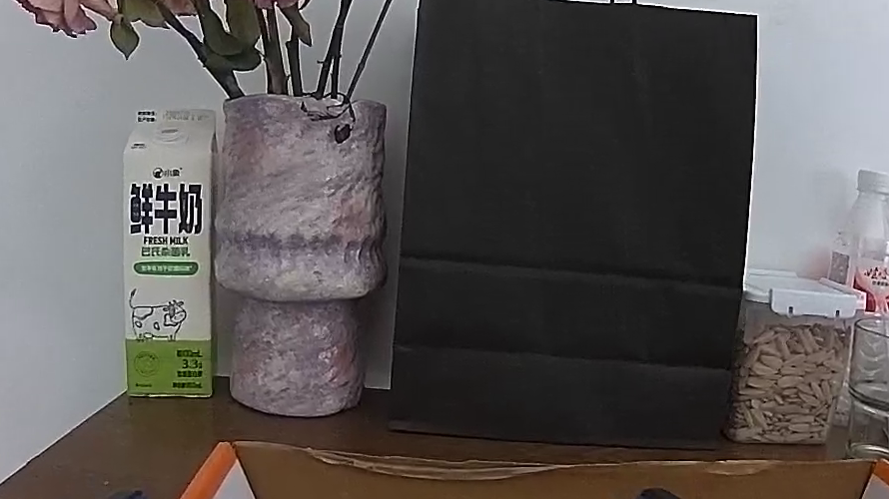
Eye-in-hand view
Q1. Would you say the black paper bag seen at (x=574, y=224) is closer to the viewer than the open cardboard box seen at (x=559, y=493), or farther from the viewer?
A) closer
B) farther
A1. B) farther

Q2. So to get the open cardboard box seen at (x=559, y=493) to the milk carton seen at (x=170, y=263), are we moving it closer to the camera or farther from the camera?
A) farther
B) closer
A2. A) farther

Q3. Seen from the camera, does the seed jar have to move closer or farther to get over to the open cardboard box seen at (x=559, y=493)?
A) closer
B) farther
A3. A) closer

Q4. Toward which side of the frame must the black paper bag seen at (x=574, y=224) be moved to get to the milk carton seen at (x=170, y=263)? Choose left or right.
A) left
B) right
A4. A) left

Q5. Which horizontal direction in the frame leads the open cardboard box seen at (x=559, y=493) to the seed jar?
A) right
B) left
A5. A) right

Q6. Hey, in this wrist-cam shot, is the seed jar down or up from the black paper bag seen at (x=574, y=224)?
A) down
B) up
A6. A) down

Q7. If the robot picked up the black paper bag seen at (x=574, y=224) and carried it over to the open cardboard box seen at (x=559, y=493), would it move up or down in the image?
A) down
B) up
A7. A) down

